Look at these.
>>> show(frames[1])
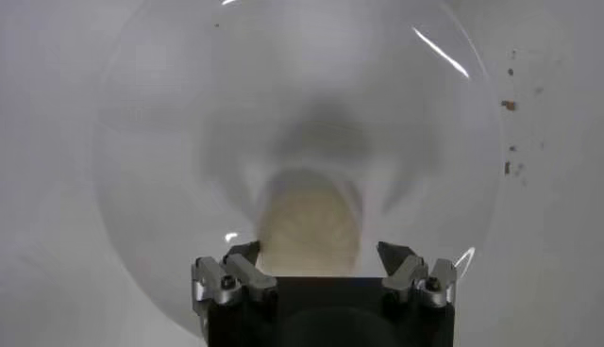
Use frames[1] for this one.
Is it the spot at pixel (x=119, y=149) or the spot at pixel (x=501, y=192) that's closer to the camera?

spot at pixel (x=119, y=149)

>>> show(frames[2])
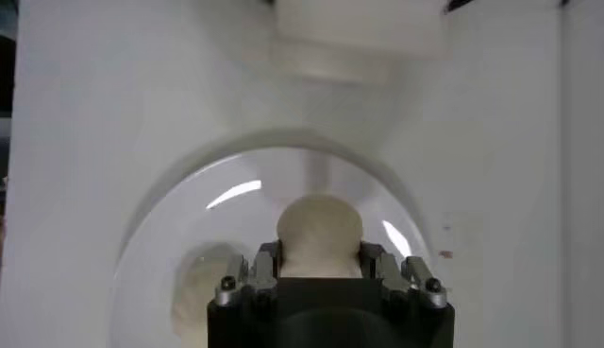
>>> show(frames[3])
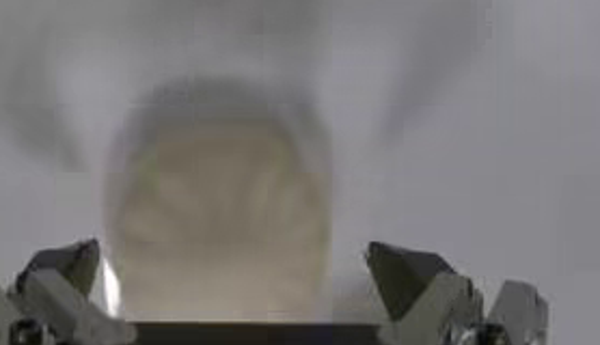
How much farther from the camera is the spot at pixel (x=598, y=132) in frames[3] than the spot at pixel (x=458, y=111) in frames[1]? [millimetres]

40

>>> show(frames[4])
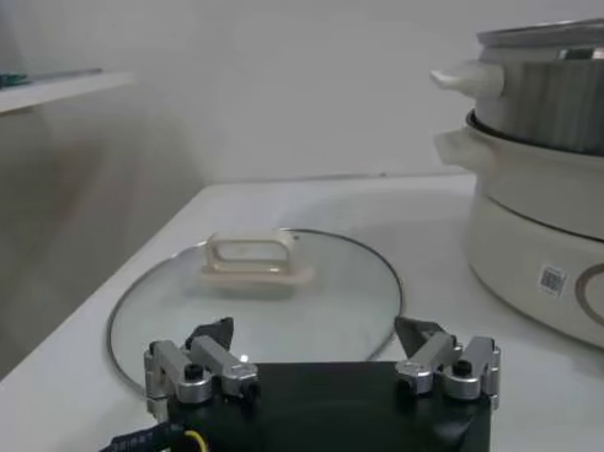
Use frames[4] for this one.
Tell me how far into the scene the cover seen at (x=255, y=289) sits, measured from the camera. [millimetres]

414

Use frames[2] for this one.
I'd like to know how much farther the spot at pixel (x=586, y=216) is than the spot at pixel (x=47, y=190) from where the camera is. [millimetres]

62

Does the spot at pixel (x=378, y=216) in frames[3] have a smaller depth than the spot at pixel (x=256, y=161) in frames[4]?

Yes.

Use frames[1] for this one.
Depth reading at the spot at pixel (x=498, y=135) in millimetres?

272

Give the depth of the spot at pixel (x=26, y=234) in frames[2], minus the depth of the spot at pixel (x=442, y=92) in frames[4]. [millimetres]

-318

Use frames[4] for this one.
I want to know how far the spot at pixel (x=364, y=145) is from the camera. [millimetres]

685

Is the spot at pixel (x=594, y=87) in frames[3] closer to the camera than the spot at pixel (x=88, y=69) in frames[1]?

No.

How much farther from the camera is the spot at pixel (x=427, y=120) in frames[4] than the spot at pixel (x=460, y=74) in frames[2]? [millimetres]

266

